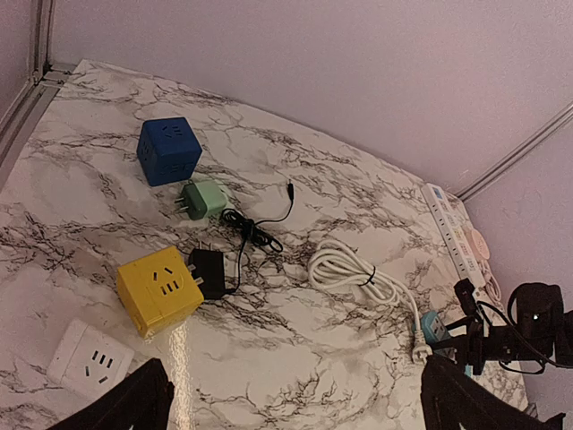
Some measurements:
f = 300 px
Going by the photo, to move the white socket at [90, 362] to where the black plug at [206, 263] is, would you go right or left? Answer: right
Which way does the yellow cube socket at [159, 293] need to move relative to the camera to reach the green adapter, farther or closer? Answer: farther
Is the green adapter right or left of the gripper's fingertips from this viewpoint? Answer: left
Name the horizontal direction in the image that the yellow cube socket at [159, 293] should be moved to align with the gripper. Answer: right
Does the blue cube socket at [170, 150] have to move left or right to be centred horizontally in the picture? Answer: right
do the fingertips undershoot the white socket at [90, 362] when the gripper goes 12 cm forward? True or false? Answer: false
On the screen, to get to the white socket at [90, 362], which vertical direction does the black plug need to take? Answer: down
